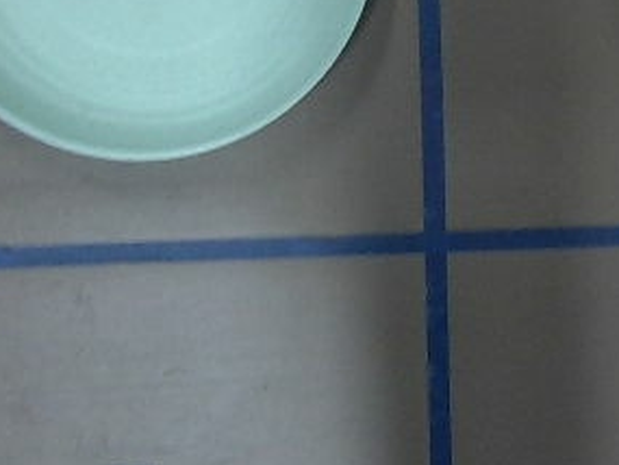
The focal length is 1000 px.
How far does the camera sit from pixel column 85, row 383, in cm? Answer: 47.1 centimetres
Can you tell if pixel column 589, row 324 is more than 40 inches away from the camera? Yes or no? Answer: no
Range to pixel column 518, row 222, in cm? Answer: 45.3 centimetres
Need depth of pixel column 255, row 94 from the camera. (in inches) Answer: 17.0 inches
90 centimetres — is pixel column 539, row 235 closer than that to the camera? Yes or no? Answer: yes
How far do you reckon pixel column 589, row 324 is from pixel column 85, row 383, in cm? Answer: 23.0 centimetres
